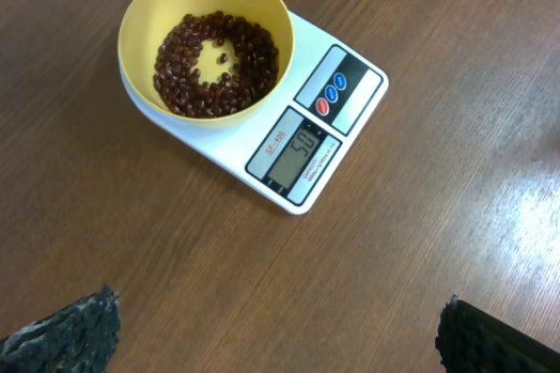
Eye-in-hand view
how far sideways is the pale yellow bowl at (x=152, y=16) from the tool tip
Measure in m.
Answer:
About 0.100 m left.
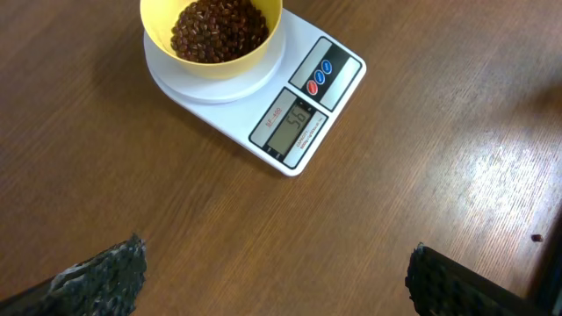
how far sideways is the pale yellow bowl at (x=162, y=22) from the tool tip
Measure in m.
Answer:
About 0.109 m left.
